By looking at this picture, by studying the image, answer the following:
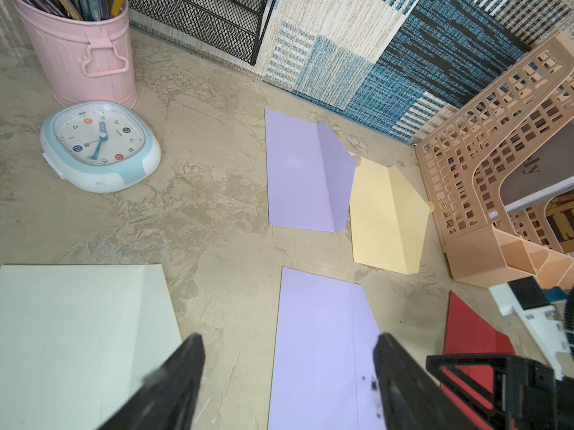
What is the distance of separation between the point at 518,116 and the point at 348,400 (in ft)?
1.649

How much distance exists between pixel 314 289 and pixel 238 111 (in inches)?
11.75

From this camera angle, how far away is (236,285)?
289mm

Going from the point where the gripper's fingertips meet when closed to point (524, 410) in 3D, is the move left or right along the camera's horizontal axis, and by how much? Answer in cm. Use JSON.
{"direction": "right", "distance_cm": 20.0}

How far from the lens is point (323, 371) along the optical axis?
28.6 cm

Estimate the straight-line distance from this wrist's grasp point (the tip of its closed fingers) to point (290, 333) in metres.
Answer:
0.211

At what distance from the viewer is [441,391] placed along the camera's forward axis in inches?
2.76

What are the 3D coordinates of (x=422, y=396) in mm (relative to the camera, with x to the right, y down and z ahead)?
(40, 50, 71)

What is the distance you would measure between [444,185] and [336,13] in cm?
37.4

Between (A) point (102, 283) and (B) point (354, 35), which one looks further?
(B) point (354, 35)

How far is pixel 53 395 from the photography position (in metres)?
0.199

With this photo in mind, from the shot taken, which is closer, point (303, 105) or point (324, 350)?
point (324, 350)

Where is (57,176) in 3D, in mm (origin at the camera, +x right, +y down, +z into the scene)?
(-245, -39, 262)

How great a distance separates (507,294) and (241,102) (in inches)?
18.14

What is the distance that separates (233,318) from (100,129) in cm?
24.7

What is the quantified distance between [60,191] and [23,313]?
0.113 metres

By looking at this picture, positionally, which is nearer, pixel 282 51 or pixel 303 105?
pixel 282 51

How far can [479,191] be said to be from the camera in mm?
508

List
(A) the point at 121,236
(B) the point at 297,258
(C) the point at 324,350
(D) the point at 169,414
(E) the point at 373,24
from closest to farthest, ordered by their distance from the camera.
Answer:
(D) the point at 169,414, (A) the point at 121,236, (C) the point at 324,350, (B) the point at 297,258, (E) the point at 373,24

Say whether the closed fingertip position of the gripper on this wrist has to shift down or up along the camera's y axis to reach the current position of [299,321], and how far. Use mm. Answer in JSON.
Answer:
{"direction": "down", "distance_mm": 75}

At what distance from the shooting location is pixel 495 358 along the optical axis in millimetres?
225

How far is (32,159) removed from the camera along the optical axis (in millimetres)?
260

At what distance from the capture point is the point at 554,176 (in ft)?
1.364

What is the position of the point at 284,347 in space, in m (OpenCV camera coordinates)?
(-0.003, 0.142, 0.280)

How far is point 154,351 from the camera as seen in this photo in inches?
9.21

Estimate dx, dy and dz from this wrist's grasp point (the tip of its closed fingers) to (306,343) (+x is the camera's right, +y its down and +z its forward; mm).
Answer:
(21, 97, 195)

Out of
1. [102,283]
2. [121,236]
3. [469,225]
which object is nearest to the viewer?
[102,283]
